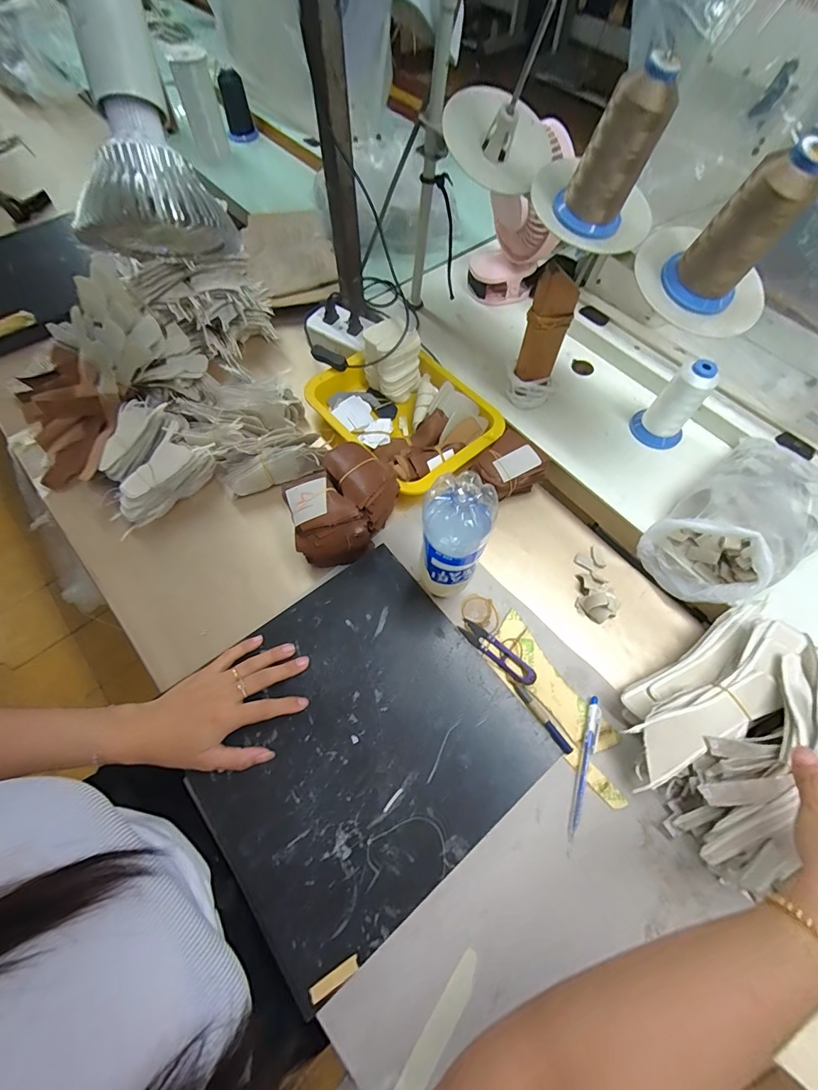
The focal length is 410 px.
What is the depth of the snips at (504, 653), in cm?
46.8
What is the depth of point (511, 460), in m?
0.511
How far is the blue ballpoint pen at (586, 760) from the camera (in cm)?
42.3
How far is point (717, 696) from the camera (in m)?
0.395
